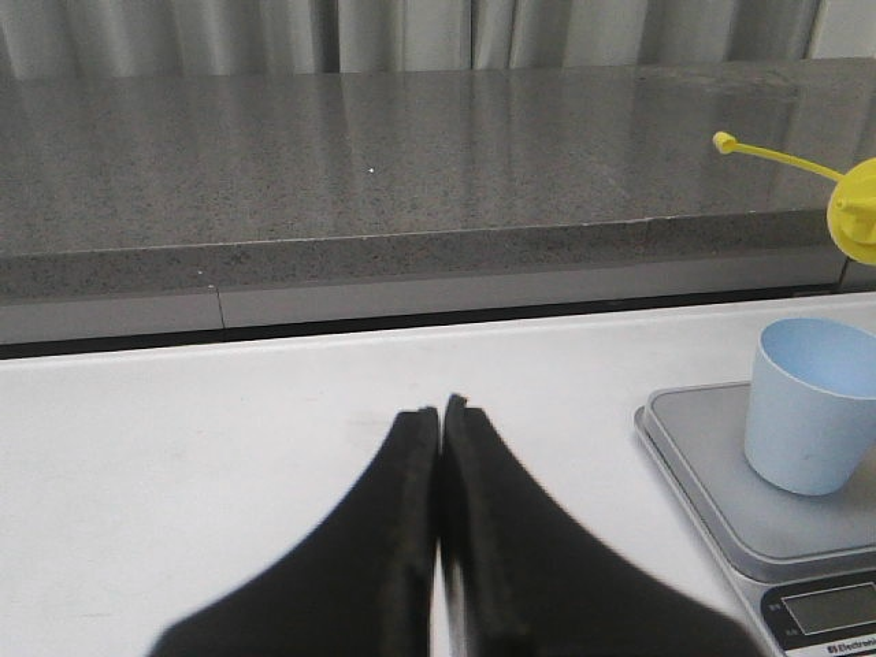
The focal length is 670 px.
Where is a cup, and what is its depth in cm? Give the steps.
Location: (810, 423)
Edge pixels: (810, 318), (810, 494)
Span in pixels = 494 - 318 = 176 px
Real span ≈ 10.1 cm
Distance = focal length · real span / span in pixels = 670 · 10.1 / 176 = 38.4 cm
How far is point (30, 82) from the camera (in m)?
1.017
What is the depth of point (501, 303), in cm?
61.6
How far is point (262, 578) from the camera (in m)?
0.067
